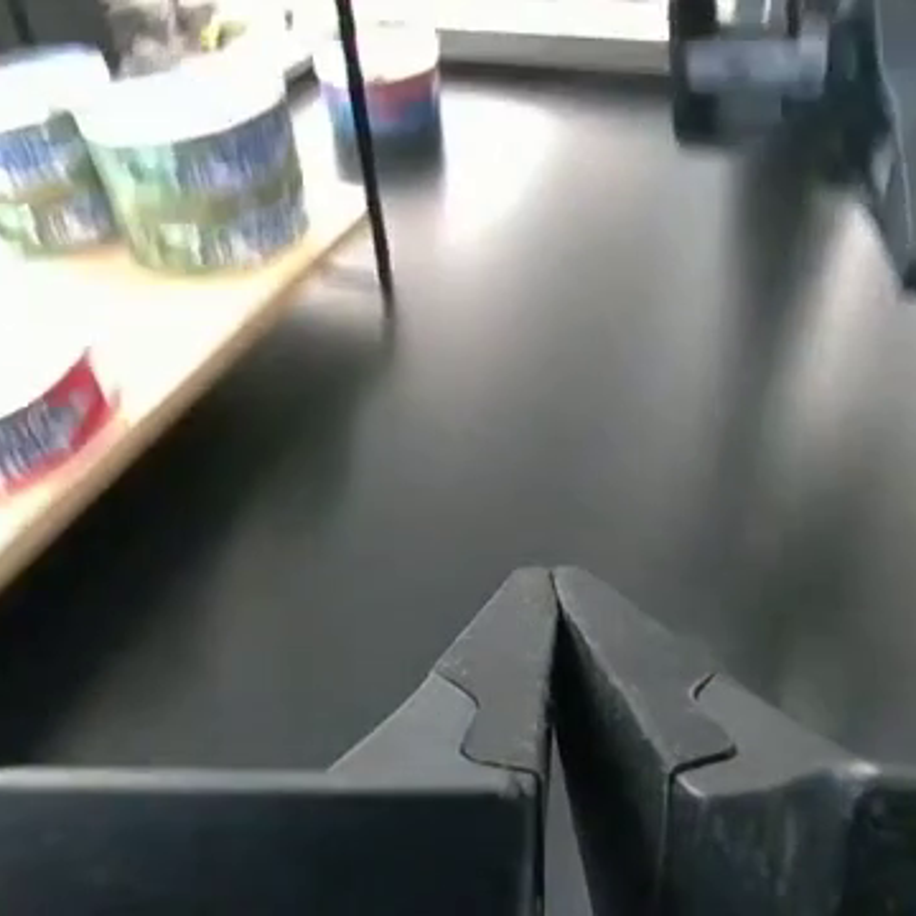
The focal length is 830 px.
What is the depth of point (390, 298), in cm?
42.0
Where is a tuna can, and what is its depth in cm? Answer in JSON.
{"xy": [189, 131], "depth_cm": 31.8}
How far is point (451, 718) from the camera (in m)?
0.066
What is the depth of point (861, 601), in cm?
26.8
